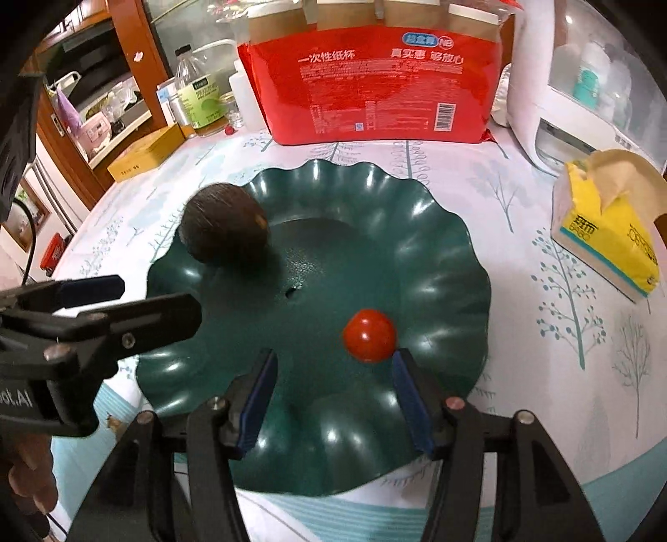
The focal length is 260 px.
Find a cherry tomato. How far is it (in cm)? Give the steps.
Position in the image: (369, 334)
Edge pixels: (352, 356), (389, 319)
Apparent size = sqrt((389 - 352)^2 + (356 - 319)^2) = 52 px
True size: about 2.6 cm
Distance = focal length * true size / apparent size = 260 * 2.6 / 52 = 13.0 cm
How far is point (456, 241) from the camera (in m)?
0.148
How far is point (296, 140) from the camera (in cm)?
27.2
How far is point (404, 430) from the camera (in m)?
0.103
